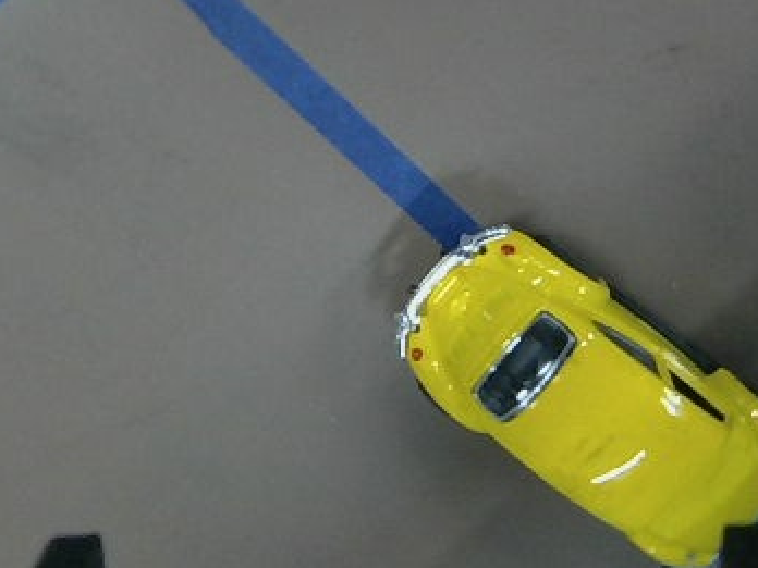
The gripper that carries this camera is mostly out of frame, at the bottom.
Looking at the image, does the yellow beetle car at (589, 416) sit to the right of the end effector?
yes
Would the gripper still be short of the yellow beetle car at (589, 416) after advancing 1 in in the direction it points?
yes
